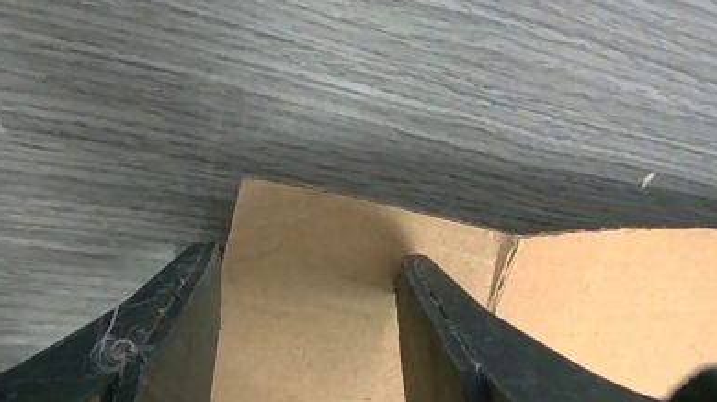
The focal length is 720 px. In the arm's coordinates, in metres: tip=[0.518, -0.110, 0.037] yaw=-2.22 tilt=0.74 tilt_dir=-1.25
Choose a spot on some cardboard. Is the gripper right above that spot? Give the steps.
Cardboard: pixel (646, 307)
Where the gripper would land: (290, 246)
Offset right in the image ≈ 0.109 m
Offset up in the image ≈ -0.036 m
Image right, in the arm's axes = (cos(yaw), sin(yaw)) = (cos(-2.22), sin(-2.22)) = (-0.605, -0.797)
Image up, in the arm's axes = (-sin(yaw), cos(yaw)) = (0.797, -0.605)
Move = offset right × image right + offset up × image up = 0.109 × (-0.605, -0.797) + (-0.036) × (0.797, -0.605) = (-0.095, -0.065) m
New position = tip + move = (0.518, -0.110) + (-0.095, -0.065) = (0.423, -0.175) m
Distance to move = √((-0.095)² + (-0.065)²) = 0.115 m
Lined up (within 0.02 m)? 0.115 ≥ 0.02, so no
